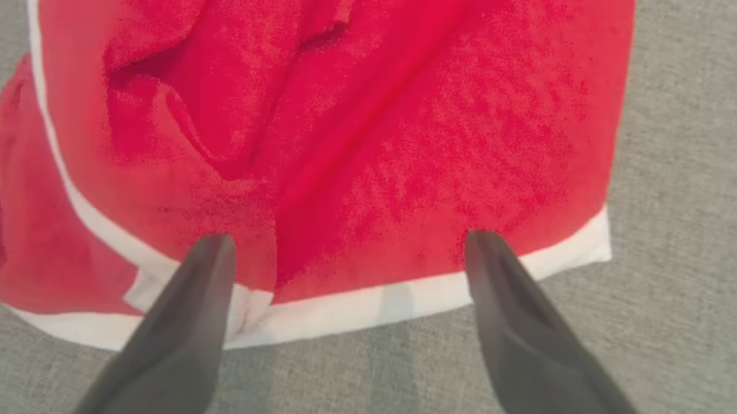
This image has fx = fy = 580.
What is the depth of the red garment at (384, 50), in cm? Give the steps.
True span: about 14.3 cm
Endpoints: (32, 50), (628, 50)
Apparent span = 628 - 32 = 596 px
Depth = focal length * true span / apparent span = 580 * 14.3 / 596 = 13.9 cm
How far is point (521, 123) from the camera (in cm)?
14.9
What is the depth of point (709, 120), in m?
0.179
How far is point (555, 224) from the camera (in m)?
0.152
